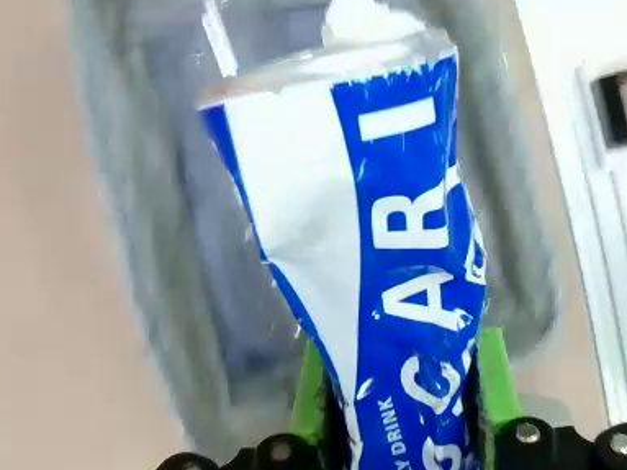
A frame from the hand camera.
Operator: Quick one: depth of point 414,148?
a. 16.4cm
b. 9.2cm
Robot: b.
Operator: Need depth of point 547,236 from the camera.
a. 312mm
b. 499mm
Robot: a.
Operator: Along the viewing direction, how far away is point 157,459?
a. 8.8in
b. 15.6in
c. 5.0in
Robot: b.
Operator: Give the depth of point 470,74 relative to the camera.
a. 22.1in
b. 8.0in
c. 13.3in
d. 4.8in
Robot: c.
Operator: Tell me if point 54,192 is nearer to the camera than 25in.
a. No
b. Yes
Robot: b.
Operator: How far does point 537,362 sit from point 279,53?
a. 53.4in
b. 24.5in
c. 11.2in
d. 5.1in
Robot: c.
